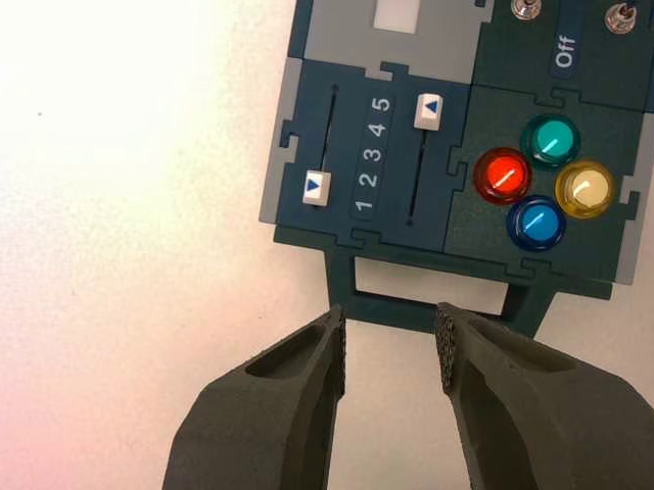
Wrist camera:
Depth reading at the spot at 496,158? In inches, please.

Relative to the camera, the spot at 496,158 sits at a depth of 9.5 inches.

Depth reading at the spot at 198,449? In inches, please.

Relative to the camera, the spot at 198,449 sits at a depth of 2.8 inches.

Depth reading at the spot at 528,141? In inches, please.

Relative to the camera, the spot at 528,141 sits at a depth of 9.5 inches.

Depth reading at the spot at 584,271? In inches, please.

Relative to the camera, the spot at 584,271 sits at a depth of 9.5 inches.

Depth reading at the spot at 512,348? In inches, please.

Relative to the camera, the spot at 512,348 sits at a depth of 3.8 inches.

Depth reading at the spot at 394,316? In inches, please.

Relative to the camera, the spot at 394,316 sits at a depth of 10.0 inches.

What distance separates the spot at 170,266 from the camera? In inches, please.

From the lens, the spot at 170,266 is about 14.4 inches away.

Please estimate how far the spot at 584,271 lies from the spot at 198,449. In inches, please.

A straight line from the spot at 584,271 to the spot at 198,449 would be 9.4 inches long.

